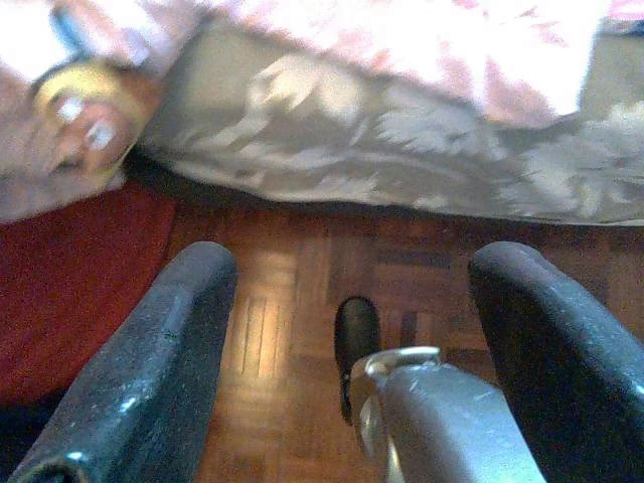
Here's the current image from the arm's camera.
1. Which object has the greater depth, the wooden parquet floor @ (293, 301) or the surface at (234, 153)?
Farther: the wooden parquet floor @ (293, 301)
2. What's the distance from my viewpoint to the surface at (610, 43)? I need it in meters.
The depth is 0.26 m.
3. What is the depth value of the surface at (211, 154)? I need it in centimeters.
Estimated at 38 cm.
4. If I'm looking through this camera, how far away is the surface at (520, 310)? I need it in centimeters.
That's 8 cm.
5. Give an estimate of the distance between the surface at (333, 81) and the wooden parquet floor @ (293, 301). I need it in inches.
Close to 18 in.
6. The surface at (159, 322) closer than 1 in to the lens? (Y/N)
N
